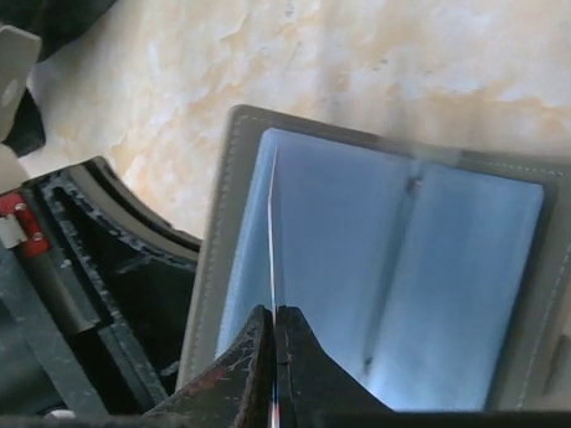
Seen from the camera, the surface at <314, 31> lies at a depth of 0.246 meters.
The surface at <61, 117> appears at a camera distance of 0.492 meters.
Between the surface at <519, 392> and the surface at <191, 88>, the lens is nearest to the surface at <519, 392>.
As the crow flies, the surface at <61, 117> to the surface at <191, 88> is 0.223 meters.
